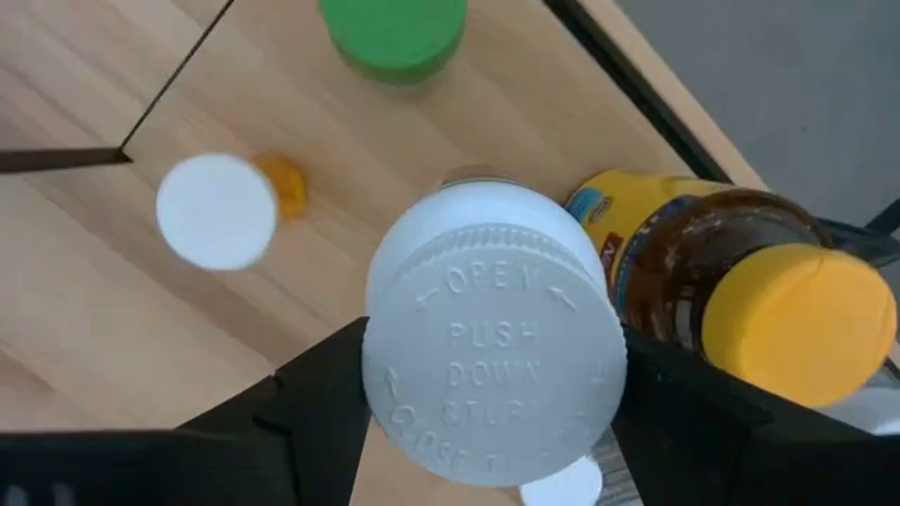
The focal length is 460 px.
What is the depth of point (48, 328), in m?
0.299
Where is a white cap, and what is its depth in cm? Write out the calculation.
Pixel: (217, 201)
Edge pixels: (156, 211), (276, 211)
Span in the image = 276 - 156 = 120 px
Actual span ≈ 4.5 cm
Distance = focal length * actual span / span in the image = 460 * 4.5 / 120 = 17.2 cm
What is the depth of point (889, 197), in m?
1.168
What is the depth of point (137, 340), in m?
0.305
